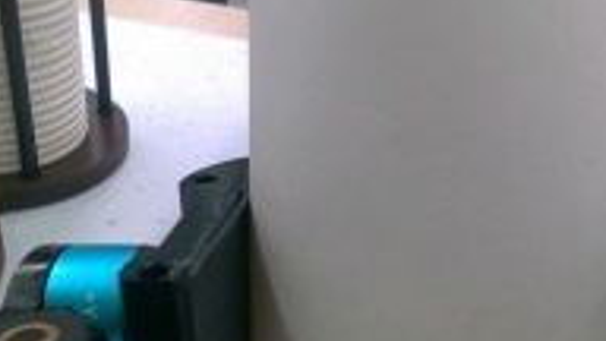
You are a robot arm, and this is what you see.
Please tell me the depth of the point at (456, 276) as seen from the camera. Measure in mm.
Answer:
About 76 mm
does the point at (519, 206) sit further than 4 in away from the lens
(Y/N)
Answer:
N
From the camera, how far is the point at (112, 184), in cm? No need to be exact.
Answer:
About 32 cm
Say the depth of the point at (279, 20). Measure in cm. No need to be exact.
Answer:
About 9 cm
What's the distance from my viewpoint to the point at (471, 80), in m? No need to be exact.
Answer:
About 0.07 m
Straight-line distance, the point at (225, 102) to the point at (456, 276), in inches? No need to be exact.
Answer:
About 13 in
